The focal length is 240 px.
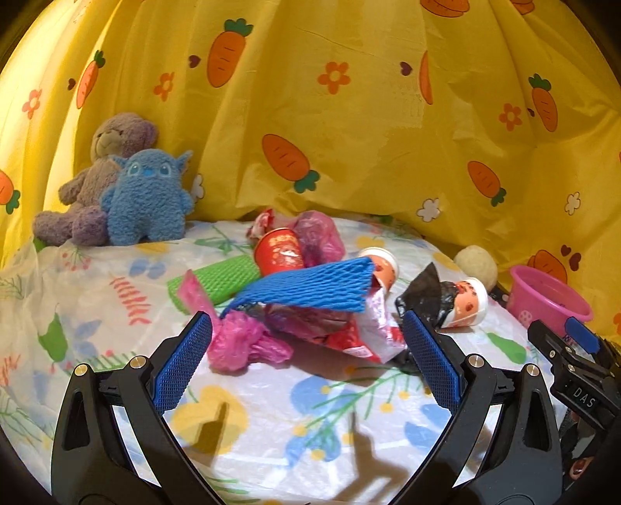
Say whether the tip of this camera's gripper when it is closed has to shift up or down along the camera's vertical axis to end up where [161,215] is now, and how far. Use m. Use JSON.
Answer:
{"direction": "up", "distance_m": 0.096}

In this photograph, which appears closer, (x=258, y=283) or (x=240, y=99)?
(x=258, y=283)

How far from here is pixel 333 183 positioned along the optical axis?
0.530 metres

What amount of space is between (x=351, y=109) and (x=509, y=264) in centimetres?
65.4

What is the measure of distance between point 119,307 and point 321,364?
25.5 centimetres

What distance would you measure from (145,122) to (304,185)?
46.0 centimetres

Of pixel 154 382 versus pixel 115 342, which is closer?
pixel 154 382

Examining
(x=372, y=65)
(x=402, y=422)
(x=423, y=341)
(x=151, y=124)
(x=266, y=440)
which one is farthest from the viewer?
(x=151, y=124)

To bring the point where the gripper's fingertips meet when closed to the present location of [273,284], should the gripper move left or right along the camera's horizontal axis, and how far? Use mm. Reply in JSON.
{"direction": "left", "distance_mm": 29}

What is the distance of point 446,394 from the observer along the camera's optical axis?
62 millimetres

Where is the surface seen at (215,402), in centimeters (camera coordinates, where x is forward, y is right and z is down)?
(15.6, -7.6, 12.9)

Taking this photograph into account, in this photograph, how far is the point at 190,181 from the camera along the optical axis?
463 millimetres

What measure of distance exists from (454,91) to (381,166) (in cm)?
35.2

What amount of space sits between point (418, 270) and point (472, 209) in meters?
0.346

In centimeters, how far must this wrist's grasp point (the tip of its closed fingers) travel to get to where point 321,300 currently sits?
3.8

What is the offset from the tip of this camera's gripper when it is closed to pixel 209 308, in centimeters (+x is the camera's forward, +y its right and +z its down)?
(6.4, -8.7, 1.9)

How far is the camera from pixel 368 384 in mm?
194

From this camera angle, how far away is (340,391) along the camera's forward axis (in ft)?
0.608

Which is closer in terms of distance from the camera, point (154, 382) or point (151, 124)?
point (154, 382)

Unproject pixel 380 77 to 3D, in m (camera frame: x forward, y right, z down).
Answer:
(0.370, 0.147, -0.344)

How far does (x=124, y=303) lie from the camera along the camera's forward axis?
233 mm

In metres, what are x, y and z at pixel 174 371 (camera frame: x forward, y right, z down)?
(0.071, -0.050, 0.047)

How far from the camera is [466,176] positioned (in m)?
0.533

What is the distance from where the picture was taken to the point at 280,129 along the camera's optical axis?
48.6cm

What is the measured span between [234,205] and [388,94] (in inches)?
15.36

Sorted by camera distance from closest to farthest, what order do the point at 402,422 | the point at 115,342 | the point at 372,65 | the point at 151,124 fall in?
the point at 402,422 → the point at 115,342 → the point at 372,65 → the point at 151,124

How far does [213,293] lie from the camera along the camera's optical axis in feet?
0.874
